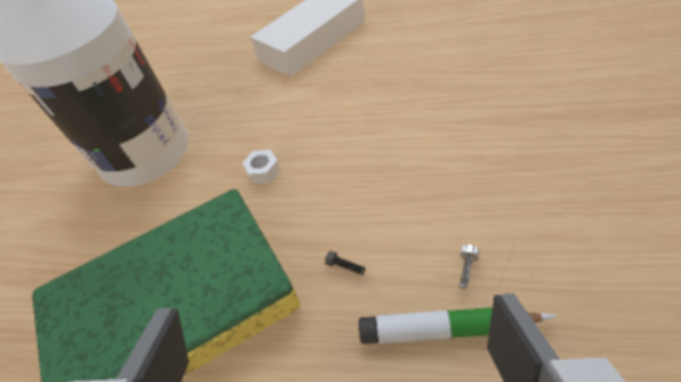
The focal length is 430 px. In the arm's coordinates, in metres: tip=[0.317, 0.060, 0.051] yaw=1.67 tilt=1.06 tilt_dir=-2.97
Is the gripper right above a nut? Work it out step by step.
Nut: at (259, 161)
Where the gripper would land if it went straight down: (353, 371)
Gap right in the image ≈ -0.052 m
Gap up in the image ≈ 0.135 m
Image right, in the arm's axes = (cos(yaw), sin(yaw)) = (cos(1.67), sin(1.67)) = (-0.099, 0.995)
Image up, in the arm's axes = (-sin(yaw), cos(yaw)) = (-0.995, -0.099)
Move = gap right × image right + gap up × image up = -0.052 × (-0.099, 0.995) + 0.135 × (-0.995, -0.099) = (-0.129, -0.065) m
Target = tip + move = (0.317, 0.060) + (-0.129, -0.065) = (0.188, -0.005) m
Length of the move = √((-0.129)² + (-0.065)²) = 0.144 m
Lined up (within 0.02 m)? 0.144 ≥ 0.02, so no
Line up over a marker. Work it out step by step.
Marker: at (429, 324)
Where the gripper would land if it went straight down: (353, 371)
Gap right in the image ≈ 0.037 m
Gap up in the image ≈ 0.014 m
Image right, in the arm's axes = (cos(yaw), sin(yaw)) = (cos(1.67), sin(1.67)) = (-0.099, 0.995)
Image up, in the arm's axes = (-sin(yaw), cos(yaw)) = (-0.995, -0.099)
Move = gap right × image right + gap up × image up = 0.037 × (-0.099, 0.995) + 0.014 × (-0.995, -0.099) = (-0.018, 0.035) m
Target = tip + move = (0.317, 0.060) + (-0.018, 0.035) = (0.299, 0.095) m
Length of the move = √((-0.018)² + 0.035²) = 0.039 m
Lined up before moving (within 0.02 m)? 0.039 ≥ 0.02, so no
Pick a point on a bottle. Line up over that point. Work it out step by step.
Bottle: at (79, 63)
Where the gripper would land if it went straight down: (353, 371)
Gap right in the image ≈ -0.121 m
Gap up in the image ≈ 0.137 m
Image right, in the arm's axes = (cos(yaw), sin(yaw)) = (cos(1.67), sin(1.67)) = (-0.099, 0.995)
Image up, in the arm's axes = (-sin(yaw), cos(yaw)) = (-0.995, -0.099)
Move = gap right × image right + gap up × image up = -0.121 × (-0.099, 0.995) + 0.137 × (-0.995, -0.099) = (-0.124, -0.134) m
Target = tip + move = (0.317, 0.060) + (-0.124, -0.134) = (0.193, -0.074) m
Length of the move = √((-0.124)² + (-0.134)²) = 0.183 m
Lined up before moving (within 0.02 m)? 0.183 ≥ 0.02, so no
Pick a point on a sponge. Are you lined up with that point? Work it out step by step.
Sponge: at (161, 271)
Where the gripper would land if it went straight down: (353, 371)
Gap right in the image ≈ -0.089 m
Gap up in the image ≈ 0.048 m
Image right, in the arm's axes = (cos(yaw), sin(yaw)) = (cos(1.67), sin(1.67)) = (-0.099, 0.995)
Image up, in the arm's axes = (-sin(yaw), cos(yaw)) = (-0.995, -0.099)
Move = gap right × image right + gap up × image up = -0.089 × (-0.099, 0.995) + 0.048 × (-0.995, -0.099) = (-0.039, -0.093) m
Target = tip + move = (0.317, 0.060) + (-0.039, -0.093) = (0.278, -0.033) m
Length of the move = √((-0.039)² + (-0.093)²) = 0.101 m
Lined up (within 0.02 m)? 0.101 ≥ 0.02, so no
